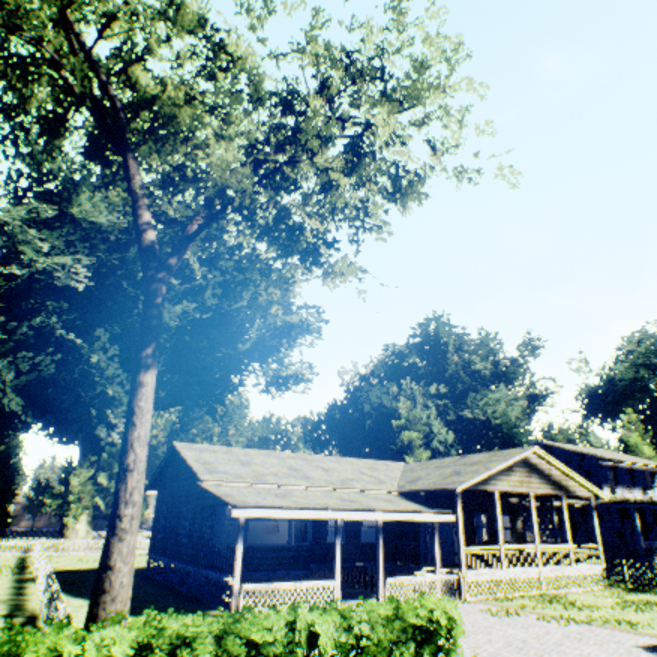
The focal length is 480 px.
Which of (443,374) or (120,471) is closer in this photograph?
(120,471)

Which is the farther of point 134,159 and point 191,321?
point 191,321

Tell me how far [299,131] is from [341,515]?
13834mm

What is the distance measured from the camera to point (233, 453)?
85.0ft

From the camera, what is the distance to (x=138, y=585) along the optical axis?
23.0 meters

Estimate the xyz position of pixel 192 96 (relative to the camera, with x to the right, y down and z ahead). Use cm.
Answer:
(-404, -693, 1440)

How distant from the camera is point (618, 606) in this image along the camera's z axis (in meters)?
19.3

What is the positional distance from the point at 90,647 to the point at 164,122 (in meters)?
15.5

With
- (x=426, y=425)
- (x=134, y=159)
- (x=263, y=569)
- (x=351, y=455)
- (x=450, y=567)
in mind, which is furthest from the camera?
(x=351, y=455)

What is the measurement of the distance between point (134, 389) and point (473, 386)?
5759cm

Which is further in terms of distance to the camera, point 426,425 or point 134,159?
point 426,425

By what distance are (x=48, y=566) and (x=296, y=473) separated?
1076 cm

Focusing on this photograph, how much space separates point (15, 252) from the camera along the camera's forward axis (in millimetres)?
37335

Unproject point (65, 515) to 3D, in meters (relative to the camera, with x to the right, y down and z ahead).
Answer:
(-22.29, 15.88, 41.46)

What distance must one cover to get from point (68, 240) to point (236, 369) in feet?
71.4

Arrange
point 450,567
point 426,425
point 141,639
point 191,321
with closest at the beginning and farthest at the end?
point 141,639, point 450,567, point 191,321, point 426,425

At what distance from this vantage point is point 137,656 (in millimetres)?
5757

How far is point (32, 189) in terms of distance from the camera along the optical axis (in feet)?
127

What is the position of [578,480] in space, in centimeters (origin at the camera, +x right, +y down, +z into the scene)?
(1343, 817, 2550)

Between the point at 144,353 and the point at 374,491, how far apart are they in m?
16.5

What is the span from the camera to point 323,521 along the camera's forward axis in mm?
23472

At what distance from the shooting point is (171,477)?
27164 mm

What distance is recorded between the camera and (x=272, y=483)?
21.4 m
